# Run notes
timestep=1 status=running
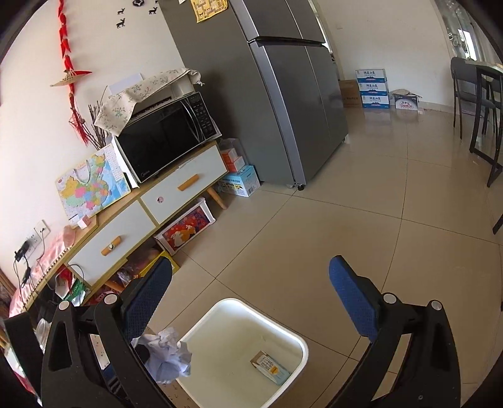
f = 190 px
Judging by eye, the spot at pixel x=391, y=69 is 159.2 cm from the camera.
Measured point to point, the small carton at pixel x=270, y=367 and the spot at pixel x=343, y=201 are 77.3 cm apart.
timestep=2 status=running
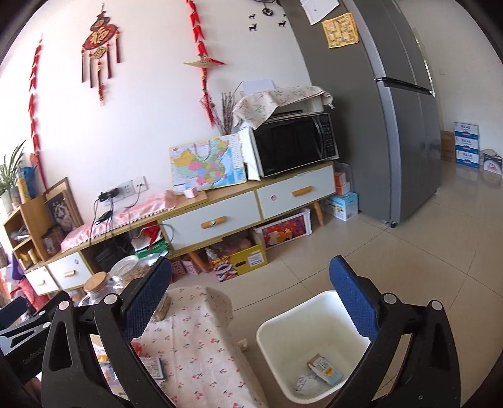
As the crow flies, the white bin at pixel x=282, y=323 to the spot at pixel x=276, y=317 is 2.6 cm.
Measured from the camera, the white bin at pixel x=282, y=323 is 38.4 cm away.
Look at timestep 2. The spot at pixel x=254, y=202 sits 96.0 cm from the camera.
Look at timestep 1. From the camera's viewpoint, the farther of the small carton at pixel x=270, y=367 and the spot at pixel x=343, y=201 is the spot at pixel x=343, y=201.
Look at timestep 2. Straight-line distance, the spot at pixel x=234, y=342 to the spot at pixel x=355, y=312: 35.3 cm.
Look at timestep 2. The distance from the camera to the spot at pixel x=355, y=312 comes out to 7.1 cm.
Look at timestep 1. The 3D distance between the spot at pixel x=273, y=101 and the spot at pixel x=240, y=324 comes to 85.9 cm.
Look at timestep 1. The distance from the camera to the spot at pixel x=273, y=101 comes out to 79.2 cm.
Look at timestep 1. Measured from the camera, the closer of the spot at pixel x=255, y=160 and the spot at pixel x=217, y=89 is the spot at pixel x=217, y=89.
